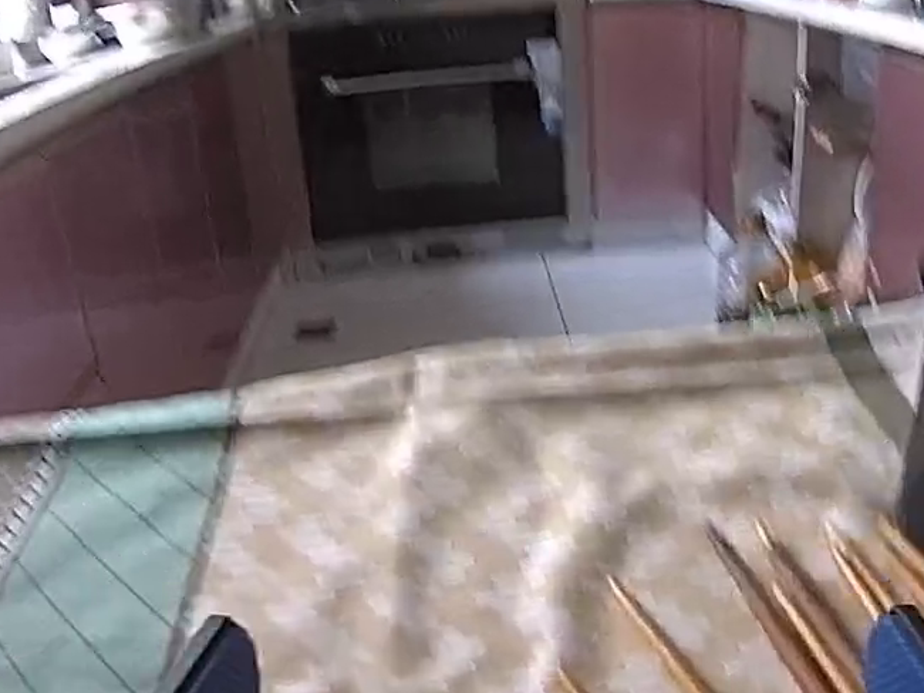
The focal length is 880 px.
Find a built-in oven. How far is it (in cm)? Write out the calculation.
Location: (434, 118)
Opposite edges: (300, 136), (563, 109)
Span in pixels = sqrt((563 - 300)**2 + (136 - 109)**2) = 264 px
True span ~ 75.3 cm
Distance from the camera = focal length * true span / span in pixels = 880 * 75.3 / 264 = 251.0 cm
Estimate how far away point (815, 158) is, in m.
1.81
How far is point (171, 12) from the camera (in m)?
1.58
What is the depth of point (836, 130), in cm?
174.4
